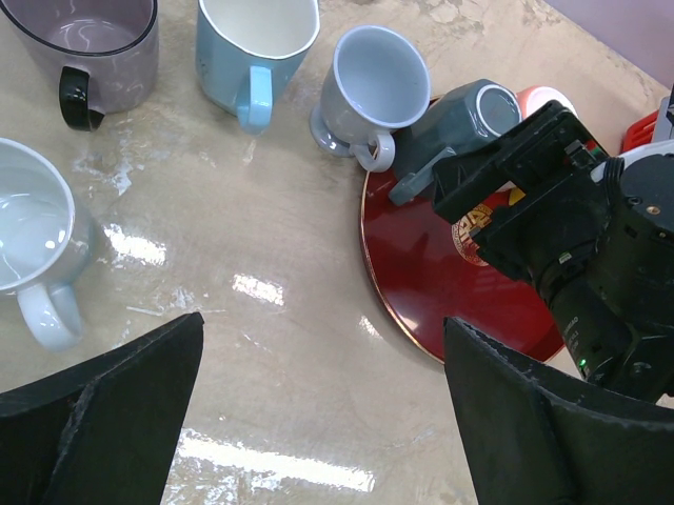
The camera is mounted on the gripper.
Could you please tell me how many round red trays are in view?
There is one round red tray.
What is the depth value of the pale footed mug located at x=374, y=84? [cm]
35.7
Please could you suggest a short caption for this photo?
Robot grippers among colourful mugs
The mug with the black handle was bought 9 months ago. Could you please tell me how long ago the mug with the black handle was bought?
It was bought 9 months ago.
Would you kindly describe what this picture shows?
Several mugs in different colours sit on a shiny beige surface beside a round red tray, with a black robotic gripper reaching in from the right and two dark gripper fingers at the bottom.
